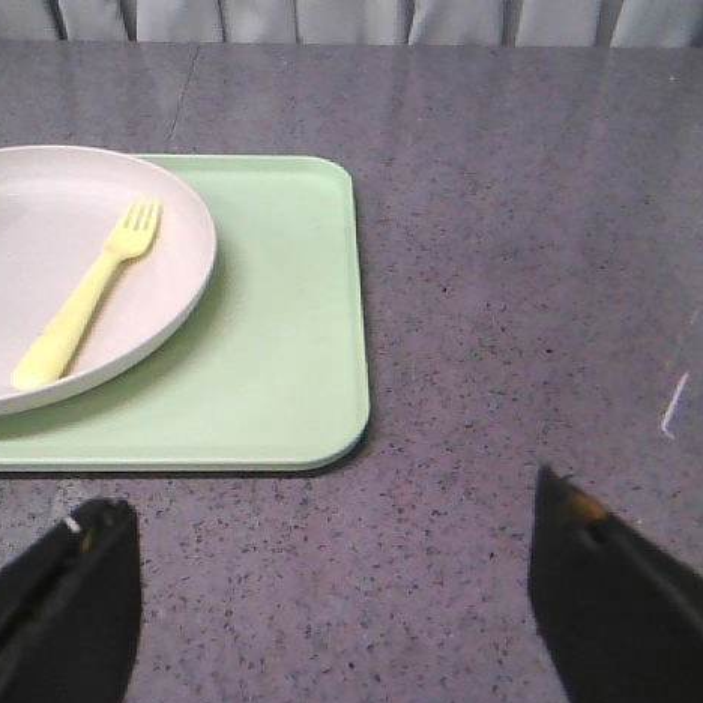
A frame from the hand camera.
Is the gripper pointing at the light-green tray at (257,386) tightly enough, meaning within 4 centimetres? (yes/no)
no
Forward gap along the gripper's pointing direction between gripper tips and the light-green tray? Answer in a sentence.
The gripper's remaining advance to be level with the light-green tray is 23.5 centimetres.
